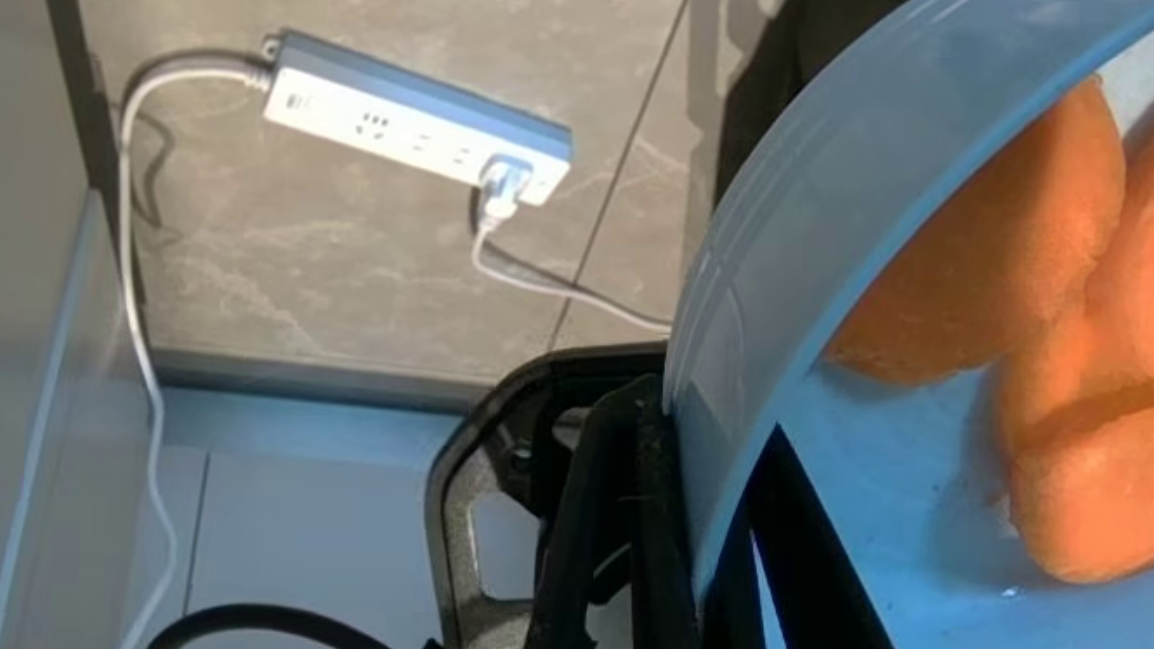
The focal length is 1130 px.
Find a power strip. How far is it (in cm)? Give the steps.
Location: (344, 98)
Opposite edges: (272, 73), (568, 168)
Size in pixels = √((568 - 272)² + (168 - 73)²) = 311 px
True size ≈ 20.7 cm
Distance from the camera = focal length · true size / size in pixels = 1130 · 20.7 / 311 = 75.2 cm
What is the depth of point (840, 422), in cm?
14.9
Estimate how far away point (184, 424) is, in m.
1.083
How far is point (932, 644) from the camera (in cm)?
16.8
